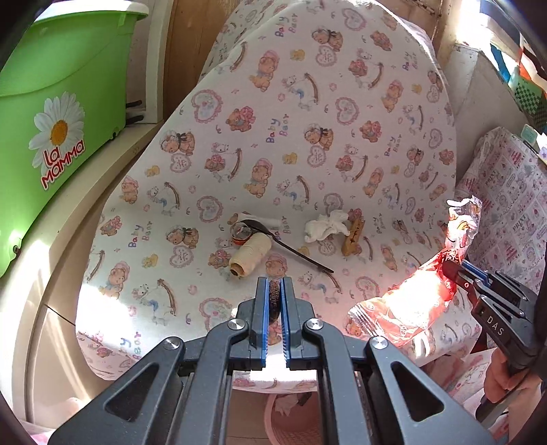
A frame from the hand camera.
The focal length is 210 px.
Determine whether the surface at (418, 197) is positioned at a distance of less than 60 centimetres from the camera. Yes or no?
Yes.
